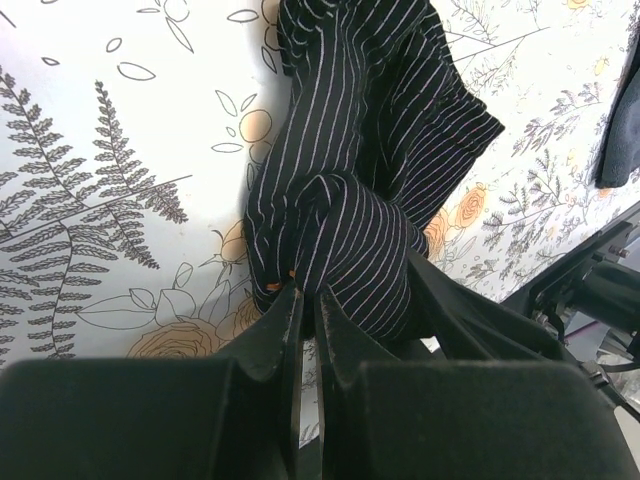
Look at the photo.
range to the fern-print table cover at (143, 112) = 11cm
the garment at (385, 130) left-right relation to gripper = right
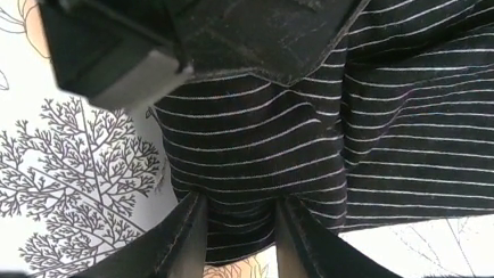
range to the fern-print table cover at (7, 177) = 15cm
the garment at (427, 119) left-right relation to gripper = right
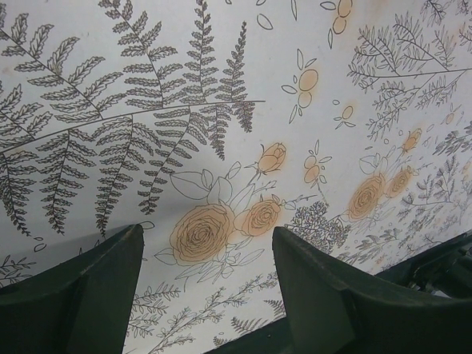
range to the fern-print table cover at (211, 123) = 14cm
